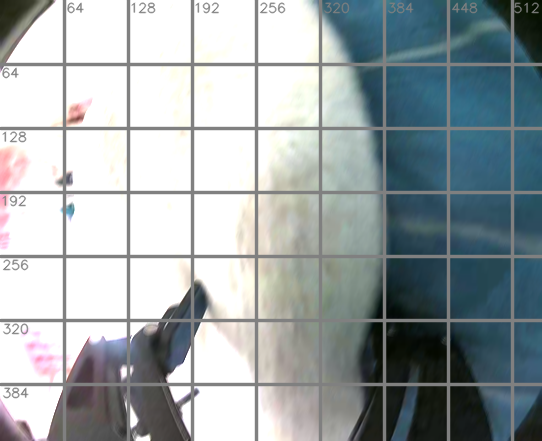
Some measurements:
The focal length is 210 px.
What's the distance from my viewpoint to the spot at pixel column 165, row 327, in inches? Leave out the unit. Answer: 3.0
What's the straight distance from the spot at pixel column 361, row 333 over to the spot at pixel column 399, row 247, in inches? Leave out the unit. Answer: 1.3
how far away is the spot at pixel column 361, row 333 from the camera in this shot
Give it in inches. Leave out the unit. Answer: 2.5
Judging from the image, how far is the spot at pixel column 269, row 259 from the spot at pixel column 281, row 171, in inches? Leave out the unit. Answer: 1.3
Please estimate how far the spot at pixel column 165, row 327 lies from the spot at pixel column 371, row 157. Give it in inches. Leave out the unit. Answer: 4.1
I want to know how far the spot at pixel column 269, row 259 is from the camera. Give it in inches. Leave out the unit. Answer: 3.1
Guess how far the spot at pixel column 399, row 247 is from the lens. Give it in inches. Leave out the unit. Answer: 2.1
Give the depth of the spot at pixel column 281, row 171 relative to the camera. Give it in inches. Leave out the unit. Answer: 2.8
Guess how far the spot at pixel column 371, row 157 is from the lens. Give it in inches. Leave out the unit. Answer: 2.1
